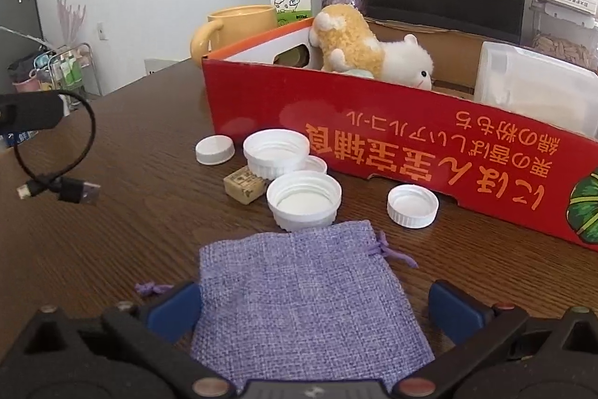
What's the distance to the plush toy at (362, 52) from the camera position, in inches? 11.9in
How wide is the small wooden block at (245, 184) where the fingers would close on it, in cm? 2.5cm
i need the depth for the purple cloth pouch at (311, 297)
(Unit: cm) 14.9cm
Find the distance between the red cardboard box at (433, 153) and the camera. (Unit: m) 0.192m
